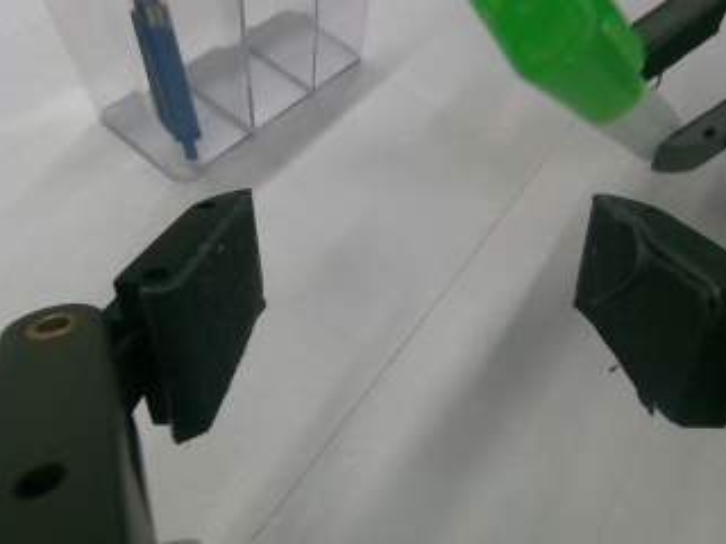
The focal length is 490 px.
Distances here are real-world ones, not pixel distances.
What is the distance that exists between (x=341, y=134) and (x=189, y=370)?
18.2cm

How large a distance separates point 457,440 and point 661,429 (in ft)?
0.27

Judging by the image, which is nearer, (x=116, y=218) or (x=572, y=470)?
(x=572, y=470)

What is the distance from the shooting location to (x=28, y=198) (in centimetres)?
20.5

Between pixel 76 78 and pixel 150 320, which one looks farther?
pixel 76 78

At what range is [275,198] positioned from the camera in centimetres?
21.8

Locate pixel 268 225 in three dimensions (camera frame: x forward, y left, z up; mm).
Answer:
(211, 39, 20)

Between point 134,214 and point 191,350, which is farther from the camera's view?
point 134,214

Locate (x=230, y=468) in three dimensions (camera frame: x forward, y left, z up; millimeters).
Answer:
(162, 43, -64)

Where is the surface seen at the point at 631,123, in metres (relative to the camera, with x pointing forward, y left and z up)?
(0.111, -0.063, 0.035)

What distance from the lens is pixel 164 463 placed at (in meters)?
0.16

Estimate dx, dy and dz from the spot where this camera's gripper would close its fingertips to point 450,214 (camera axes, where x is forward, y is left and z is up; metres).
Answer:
(0.117, -0.030, 0.022)

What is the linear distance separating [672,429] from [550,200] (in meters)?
0.11

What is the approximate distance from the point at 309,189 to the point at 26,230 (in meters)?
0.11

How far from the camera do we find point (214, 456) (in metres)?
0.16

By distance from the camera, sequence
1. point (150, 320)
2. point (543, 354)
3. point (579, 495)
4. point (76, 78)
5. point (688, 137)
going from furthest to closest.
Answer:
1. point (76, 78)
2. point (543, 354)
3. point (579, 495)
4. point (688, 137)
5. point (150, 320)

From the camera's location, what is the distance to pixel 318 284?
0.20m

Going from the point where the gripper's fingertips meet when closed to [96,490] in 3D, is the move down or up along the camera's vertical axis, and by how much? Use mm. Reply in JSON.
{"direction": "down", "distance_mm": 26}

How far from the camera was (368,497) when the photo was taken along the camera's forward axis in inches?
6.36

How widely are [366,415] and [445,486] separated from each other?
3.6 cm

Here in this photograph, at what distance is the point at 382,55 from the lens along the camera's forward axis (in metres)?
0.28

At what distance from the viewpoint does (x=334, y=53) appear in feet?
0.81

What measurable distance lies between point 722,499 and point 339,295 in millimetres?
162

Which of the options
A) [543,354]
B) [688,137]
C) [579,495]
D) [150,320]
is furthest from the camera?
[543,354]

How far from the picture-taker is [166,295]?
7.5 centimetres

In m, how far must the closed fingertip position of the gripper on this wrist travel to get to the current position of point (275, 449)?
0.10

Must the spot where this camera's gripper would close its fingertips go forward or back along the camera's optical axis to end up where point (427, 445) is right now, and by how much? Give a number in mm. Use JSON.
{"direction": "forward", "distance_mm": 65}
